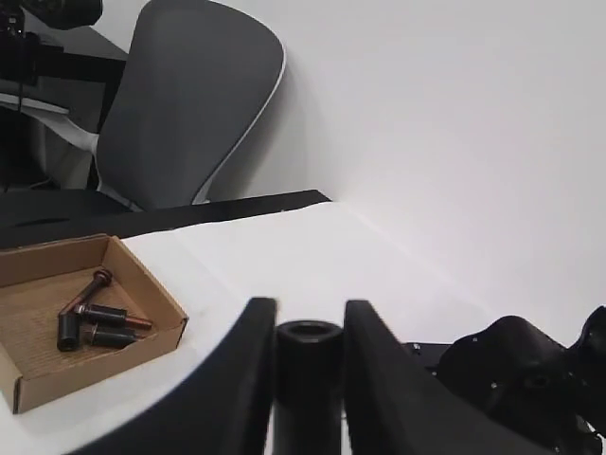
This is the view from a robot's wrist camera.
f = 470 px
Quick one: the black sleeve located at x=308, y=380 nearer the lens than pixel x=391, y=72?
Yes
